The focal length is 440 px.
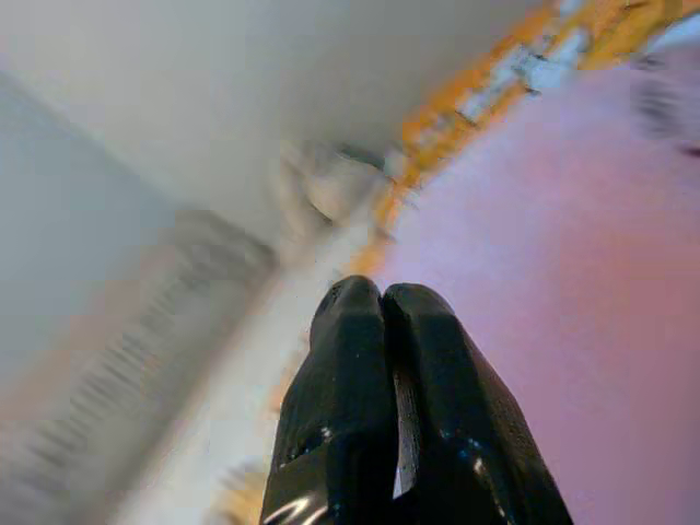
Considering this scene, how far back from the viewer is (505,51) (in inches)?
35.59

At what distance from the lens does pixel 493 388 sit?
65 mm

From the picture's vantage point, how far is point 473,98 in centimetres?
87.3

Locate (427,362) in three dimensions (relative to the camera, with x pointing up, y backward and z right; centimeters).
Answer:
(-1.5, -6.7, 1.2)

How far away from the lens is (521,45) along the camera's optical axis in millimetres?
859

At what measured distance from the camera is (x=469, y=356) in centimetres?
6.8

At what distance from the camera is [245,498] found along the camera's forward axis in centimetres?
57.0

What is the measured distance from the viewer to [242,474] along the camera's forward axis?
0.630 m

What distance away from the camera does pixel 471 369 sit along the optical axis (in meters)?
0.066

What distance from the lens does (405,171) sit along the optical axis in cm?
91.6
